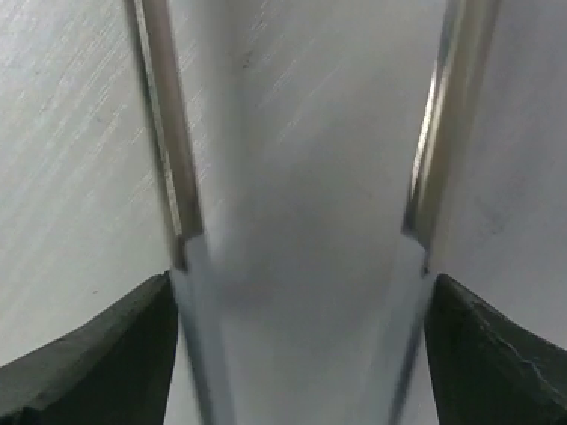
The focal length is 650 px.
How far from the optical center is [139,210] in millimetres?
148

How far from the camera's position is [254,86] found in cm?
13.8

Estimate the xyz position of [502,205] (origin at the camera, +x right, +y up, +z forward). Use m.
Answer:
(0.050, 0.002, 0.145)

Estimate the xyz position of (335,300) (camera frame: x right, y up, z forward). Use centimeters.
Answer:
(1.2, -2.1, 15.4)

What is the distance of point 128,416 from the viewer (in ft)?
0.36

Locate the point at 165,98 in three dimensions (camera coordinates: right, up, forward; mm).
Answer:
(-25, 24, 140)

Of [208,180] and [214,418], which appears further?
[214,418]

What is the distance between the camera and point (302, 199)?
14.6cm

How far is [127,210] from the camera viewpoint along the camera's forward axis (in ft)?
0.49

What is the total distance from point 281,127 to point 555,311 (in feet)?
0.26

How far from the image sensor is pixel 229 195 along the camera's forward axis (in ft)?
0.48

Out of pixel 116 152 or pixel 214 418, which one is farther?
pixel 214 418

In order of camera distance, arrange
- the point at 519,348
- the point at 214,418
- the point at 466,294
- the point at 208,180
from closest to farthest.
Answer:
the point at 519,348 → the point at 466,294 → the point at 208,180 → the point at 214,418

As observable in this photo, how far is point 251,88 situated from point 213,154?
0.02m

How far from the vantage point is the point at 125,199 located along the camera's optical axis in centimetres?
14.7

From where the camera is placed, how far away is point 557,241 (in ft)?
0.48

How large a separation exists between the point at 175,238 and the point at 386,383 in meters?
0.06

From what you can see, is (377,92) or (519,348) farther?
(377,92)

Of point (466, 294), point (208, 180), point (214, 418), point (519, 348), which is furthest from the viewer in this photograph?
point (214, 418)

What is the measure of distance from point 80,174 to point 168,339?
0.04 m

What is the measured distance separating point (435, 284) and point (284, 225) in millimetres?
37

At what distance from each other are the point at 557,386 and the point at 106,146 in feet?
0.34

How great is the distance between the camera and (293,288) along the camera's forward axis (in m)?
0.15
